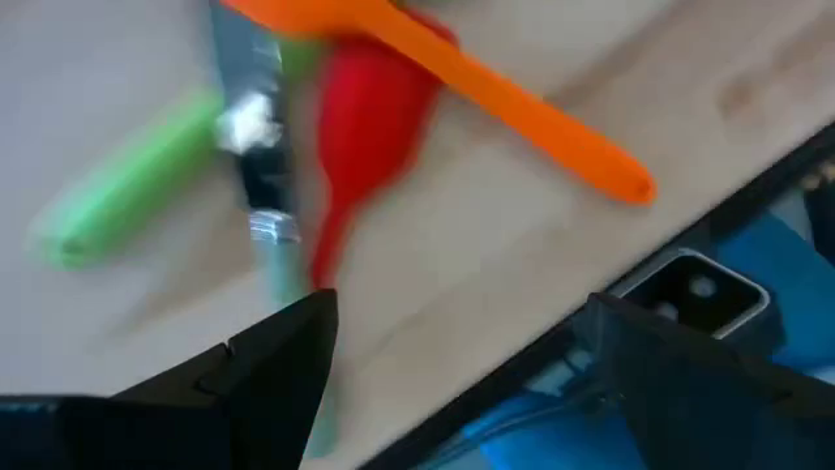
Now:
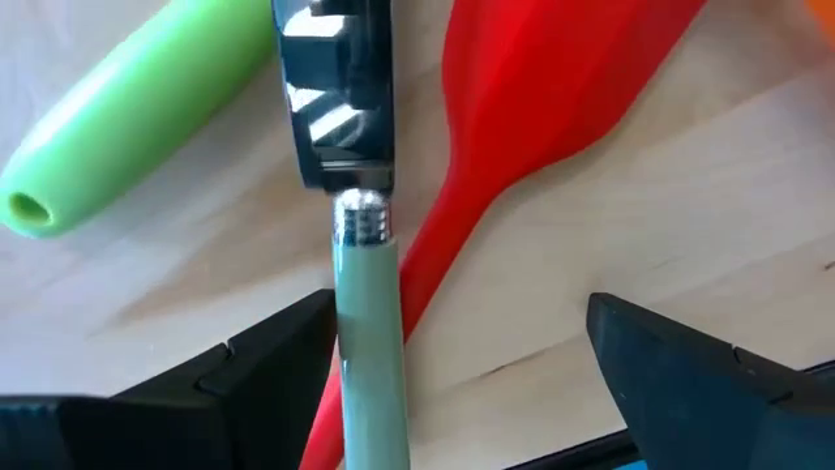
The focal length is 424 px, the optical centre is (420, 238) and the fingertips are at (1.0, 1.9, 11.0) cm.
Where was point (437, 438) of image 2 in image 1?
[352, 406]
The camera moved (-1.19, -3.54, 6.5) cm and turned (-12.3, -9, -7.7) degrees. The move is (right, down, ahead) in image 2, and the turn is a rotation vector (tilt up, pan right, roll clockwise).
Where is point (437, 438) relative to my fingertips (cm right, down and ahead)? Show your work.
Match in image 1: (352, 406)
Lens distortion: small
Corrected for the turn = (352, 406) rotated by (12.3, 9, 7.7) degrees = (407, 301)
Disparity in y = 301 - 438 = -137 px
Pixels from centre = 301 - 238 = 63 px
Depth = (focal length * move down - pixels from centre * move ahead) / disparity = (424 * (-3.54) - 63 * 6.5) / (-137) = (-1500.96 - 409.5) / (-137) = -1910.46 / (-137) = 13.9 cm
Right of the camera = (x - centre x) * depth / focal length = (437 - 420) * 13.9 / 424 = 0.6 cm
Down from the camera = (y - centre y) * depth / focal length = (438 - 238) * 13.9 / 424 = 6.6 cm
From the fingertips = (right, down, depth) - fingertips = (0.6, 6.6, 13.9) - (1.0, 1.9, 11.0) = (-0.4, 4.7, 2.9) cm
Between the fingers? no
